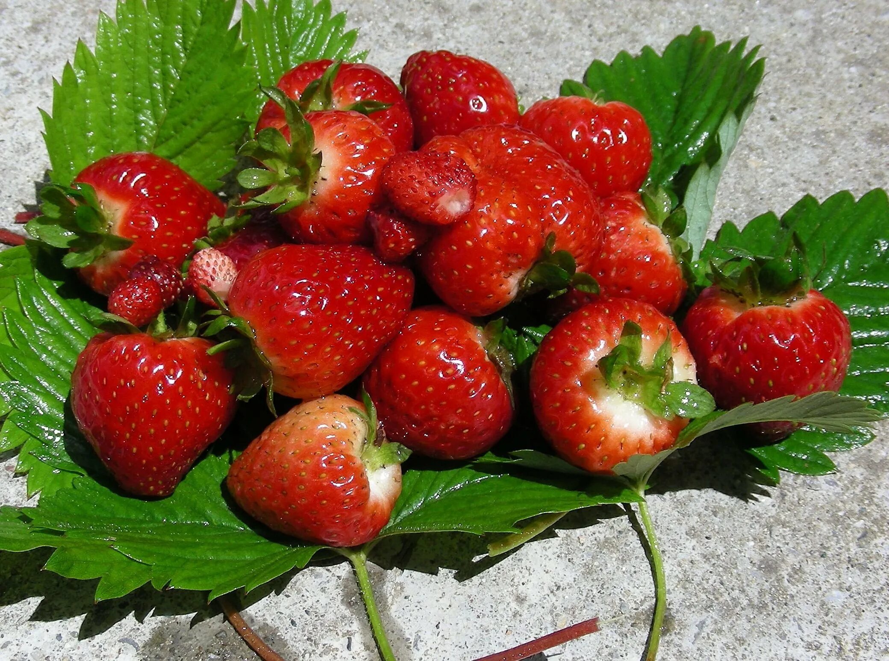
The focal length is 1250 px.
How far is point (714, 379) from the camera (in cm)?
28.7
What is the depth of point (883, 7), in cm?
38.1
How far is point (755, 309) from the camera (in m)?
0.280
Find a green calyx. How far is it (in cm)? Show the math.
Pixel: (652, 378)
Endpoints: (612, 349), (705, 414)
Apparent size = sqrt((705 - 612)**2 + (414 - 349)**2) = 113 px
True size ~ 2.5 cm
Depth = focal length * true size / apparent size = 1250 * 2.5 / 113 = 27.7 cm
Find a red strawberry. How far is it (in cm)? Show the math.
Pixel: (507, 219)
Endpoints: (453, 308), (549, 148)
Apparent size = sqrt((549 - 453)**2 + (308 - 148)**2) = 187 px
True size ~ 4.2 cm
Depth = focal length * true size / apparent size = 1250 * 4.2 / 187 = 28.1 cm
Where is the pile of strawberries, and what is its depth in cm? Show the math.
Pixel: (404, 250)
Endpoints: (93, 287), (834, 306)
Apparent size = sqrt((834 - 93)**2 + (306 - 287)**2) = 741 px
True size ~ 16.6 cm
Depth = focal length * true size / apparent size = 1250 * 16.6 / 741 = 28.0 cm
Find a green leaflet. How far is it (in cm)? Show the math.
Pixel: (686, 112)
Endpoints: (674, 39), (699, 249)
Apparent size = sqrt((699 - 674)**2 + (249 - 39)**2) = 211 px
True size ~ 5.7 cm
Depth = focal length * true size / apparent size = 1250 * 5.7 / 211 = 33.8 cm
